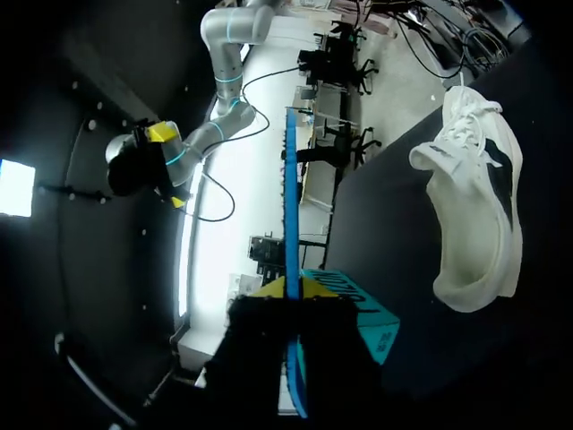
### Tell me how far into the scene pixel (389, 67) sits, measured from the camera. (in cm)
158.7 cm

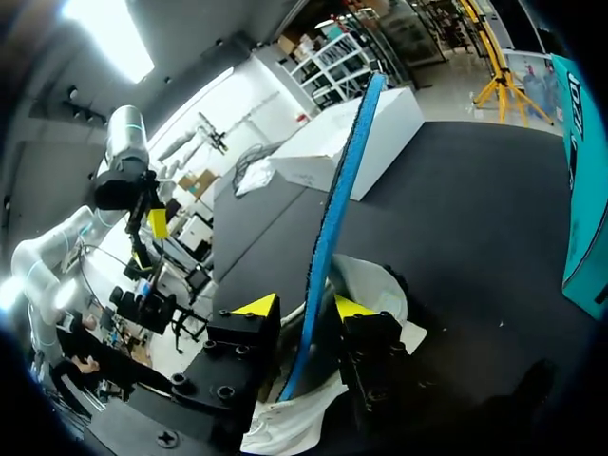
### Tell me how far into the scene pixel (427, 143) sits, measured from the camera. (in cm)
32.7 cm

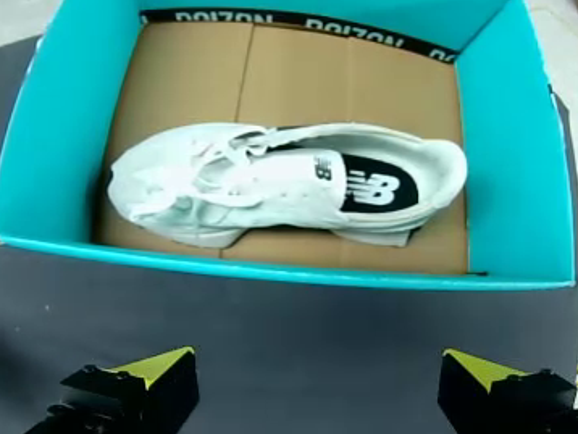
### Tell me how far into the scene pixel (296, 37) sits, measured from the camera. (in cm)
35.6 cm

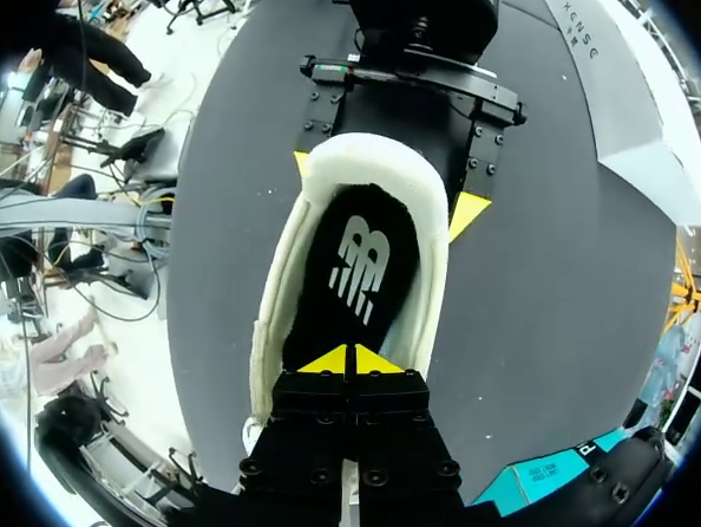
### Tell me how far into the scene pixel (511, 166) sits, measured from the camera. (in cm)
15.9 cm

